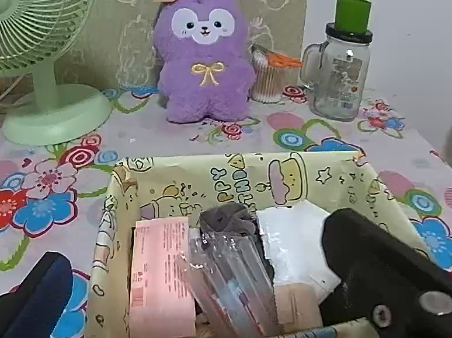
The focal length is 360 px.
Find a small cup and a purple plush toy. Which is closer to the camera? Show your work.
Small cup: at (272, 80), depth ≈ 55.3 cm
Purple plush toy: at (205, 60), depth ≈ 48.0 cm
Comparison: 48.0 < 55.3
Answer: purple plush toy
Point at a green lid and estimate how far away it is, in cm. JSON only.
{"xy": [353, 14], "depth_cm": 45.0}
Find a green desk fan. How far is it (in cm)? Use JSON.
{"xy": [12, 10], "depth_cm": 31.2}
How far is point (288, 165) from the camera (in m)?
0.269
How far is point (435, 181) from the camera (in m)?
0.406
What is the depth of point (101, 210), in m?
0.353
